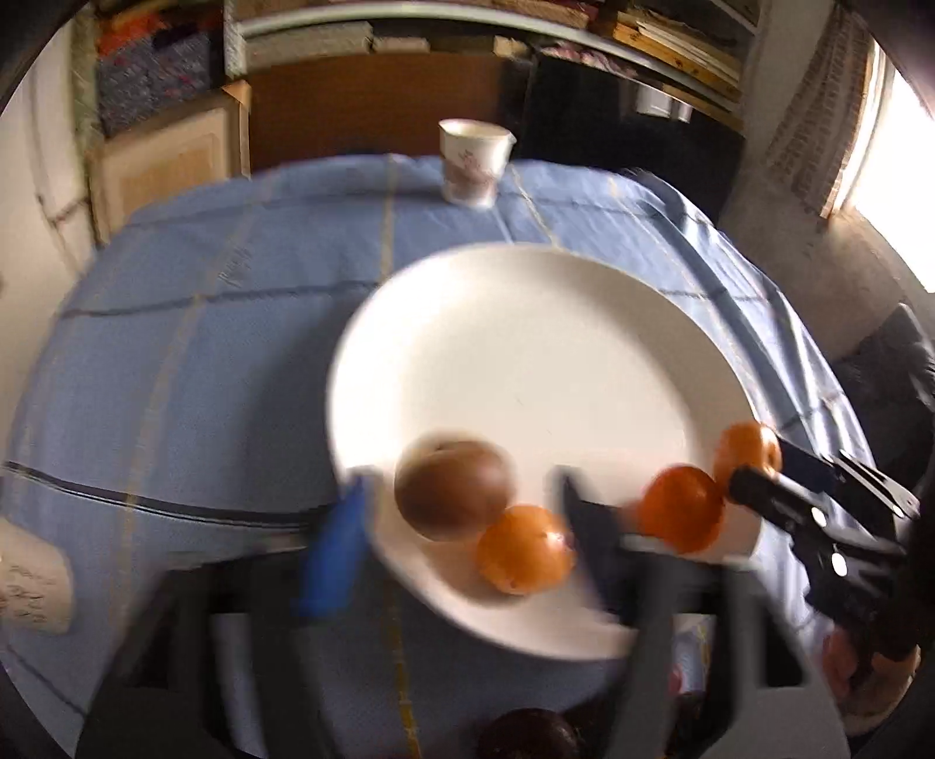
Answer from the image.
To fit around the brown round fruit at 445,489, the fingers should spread 0.041 m.
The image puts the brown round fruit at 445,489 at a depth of 0.110 m.
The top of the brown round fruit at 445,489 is 0.064 m above the table.
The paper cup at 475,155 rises 0.081 m from the table.
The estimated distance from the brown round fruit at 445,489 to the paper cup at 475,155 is 0.311 m.
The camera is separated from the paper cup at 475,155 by 0.292 m.
